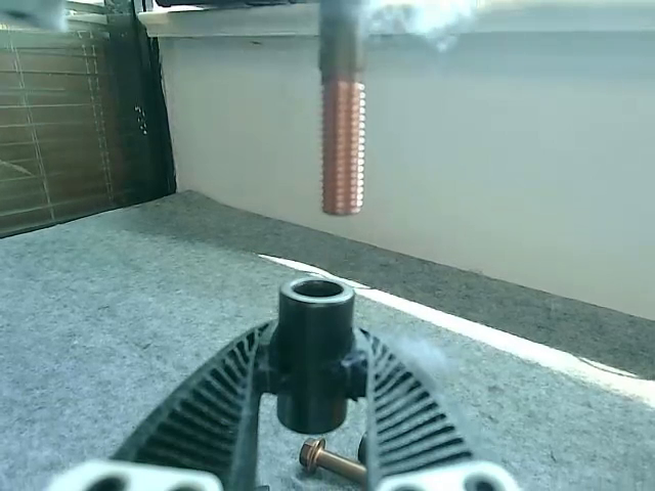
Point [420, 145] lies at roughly 511 millimeters from the camera.
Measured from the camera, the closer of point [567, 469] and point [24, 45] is point [567, 469].
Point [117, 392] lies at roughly 333 millimeters from the camera.
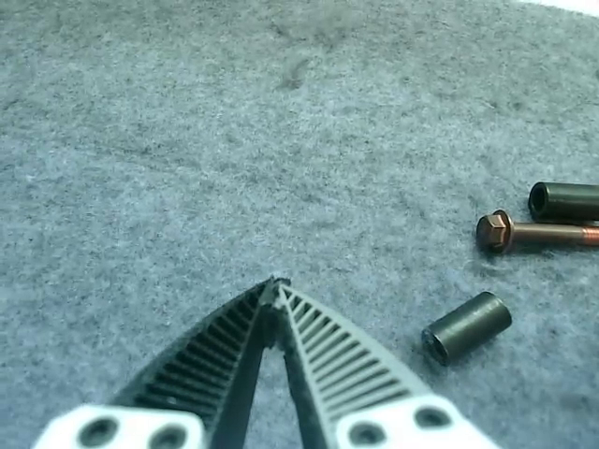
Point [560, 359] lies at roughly 185 millimeters from the camera.
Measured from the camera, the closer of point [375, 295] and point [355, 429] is point [355, 429].
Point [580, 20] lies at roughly 282 millimeters from the camera.
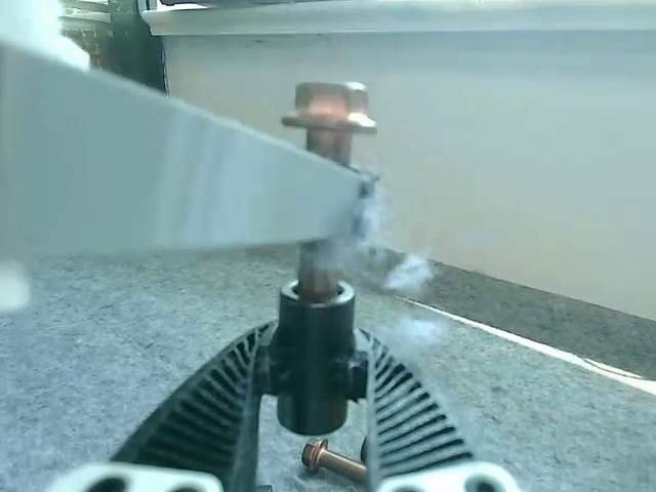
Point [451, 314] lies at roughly 432 millimeters from the camera.
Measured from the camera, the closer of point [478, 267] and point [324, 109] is point [324, 109].
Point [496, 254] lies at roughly 498 millimeters from the camera.
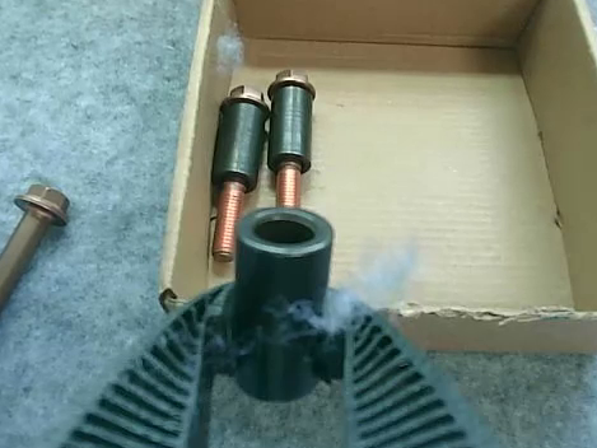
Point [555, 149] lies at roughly 237 millimeters from the camera.
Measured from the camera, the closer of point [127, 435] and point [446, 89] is point [127, 435].
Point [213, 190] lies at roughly 223 millimeters from the camera.
